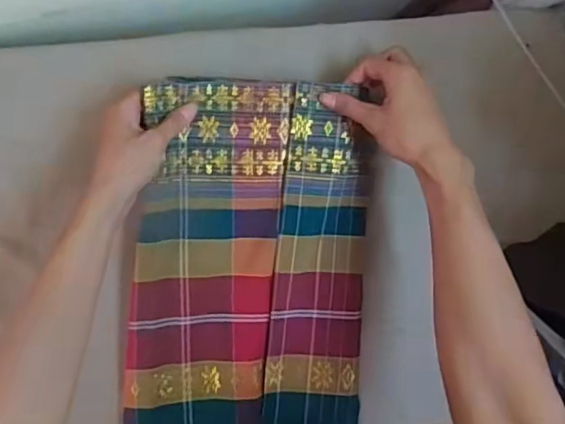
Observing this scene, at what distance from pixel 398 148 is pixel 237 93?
0.587ft

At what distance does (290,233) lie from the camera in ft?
1.846

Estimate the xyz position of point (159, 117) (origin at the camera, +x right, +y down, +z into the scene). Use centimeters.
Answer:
(-12.5, -9.6, 52.3)

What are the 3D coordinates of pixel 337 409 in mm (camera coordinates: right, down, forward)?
(60, 216, 592)

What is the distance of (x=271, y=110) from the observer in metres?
0.554

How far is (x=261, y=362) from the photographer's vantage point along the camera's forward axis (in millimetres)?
580

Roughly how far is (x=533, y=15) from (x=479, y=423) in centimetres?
49.0

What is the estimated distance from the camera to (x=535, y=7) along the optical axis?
62.3cm

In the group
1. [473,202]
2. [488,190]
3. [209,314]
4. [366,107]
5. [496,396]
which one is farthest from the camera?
[488,190]

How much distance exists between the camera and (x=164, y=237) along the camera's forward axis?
55.2 cm

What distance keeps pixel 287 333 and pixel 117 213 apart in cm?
23.3

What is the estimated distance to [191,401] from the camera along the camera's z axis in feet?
1.889

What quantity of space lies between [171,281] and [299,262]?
0.452 ft

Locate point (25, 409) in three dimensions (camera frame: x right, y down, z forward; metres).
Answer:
(-0.178, 0.136, 0.367)

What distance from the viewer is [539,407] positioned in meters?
0.383

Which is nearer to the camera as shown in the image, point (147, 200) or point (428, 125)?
point (428, 125)

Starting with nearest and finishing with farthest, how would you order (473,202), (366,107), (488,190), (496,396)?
(496,396)
(473,202)
(366,107)
(488,190)

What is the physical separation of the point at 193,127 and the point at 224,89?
2.05 inches

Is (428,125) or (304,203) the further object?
(304,203)

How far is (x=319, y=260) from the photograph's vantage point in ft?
1.896

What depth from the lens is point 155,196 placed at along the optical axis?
1.794 feet

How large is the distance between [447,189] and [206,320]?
28.7 centimetres

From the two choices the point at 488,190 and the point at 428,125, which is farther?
the point at 488,190
